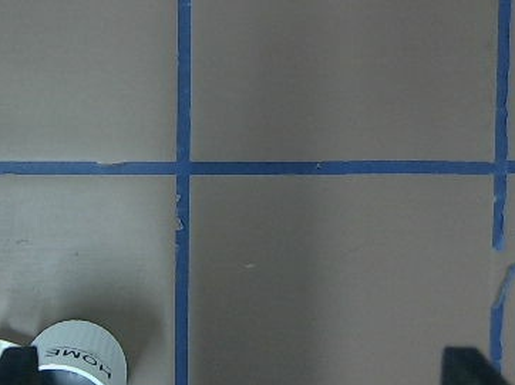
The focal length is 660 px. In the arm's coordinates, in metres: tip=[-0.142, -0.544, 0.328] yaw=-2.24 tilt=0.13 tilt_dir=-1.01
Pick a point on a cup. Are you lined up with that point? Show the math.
Cup: pixel (81, 358)
Spot straight below the gripper: (186, 209)
Offset right in the image ≈ -0.071 m
Offset up in the image ≈ -0.086 m
Image right, in the arm's axes = (cos(yaw), sin(yaw)) = (cos(-2.24), sin(-2.24)) = (-0.620, -0.784)
Image up, in the arm's axes = (-sin(yaw), cos(yaw)) = (0.784, -0.620)
Move = offset right * image right + offset up * image up = -0.071 * (-0.620, -0.784) + (-0.086) * (0.784, -0.620) = (-0.023, 0.109) m
New position = tip + move = (-0.142, -0.544) + (-0.023, 0.109) = (-0.165, -0.435) m
Distance to move = sqrt((-0.023)^2 + 0.109^2) = 0.111 m
Lined up (within 0.02 m)? 0.111 >= 0.02, so no
